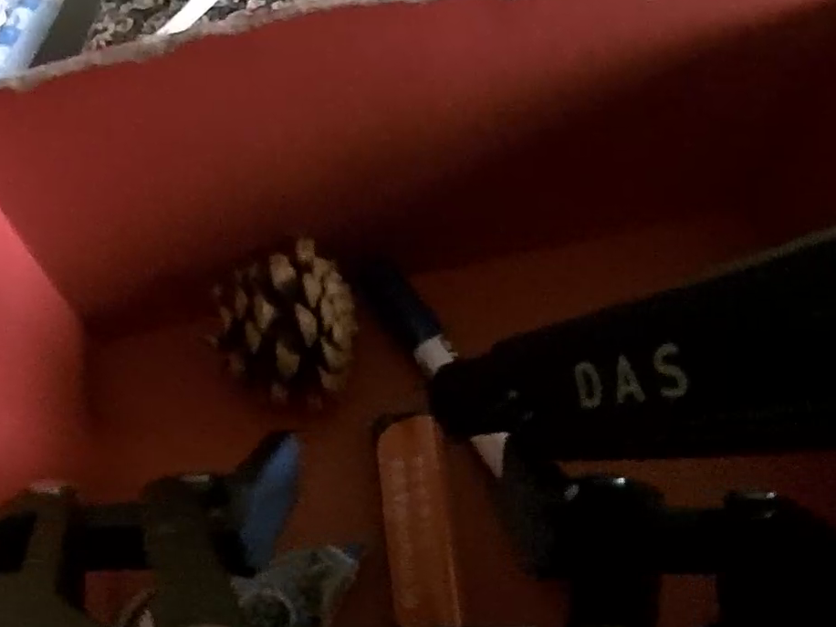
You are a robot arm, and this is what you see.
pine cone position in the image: x=286, y=323
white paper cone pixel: White paper cone not found
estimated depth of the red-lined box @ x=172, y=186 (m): 0.179
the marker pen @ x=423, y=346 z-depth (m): 0.225
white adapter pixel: Not in this picture
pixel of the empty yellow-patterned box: Empty yellow-patterned box not found
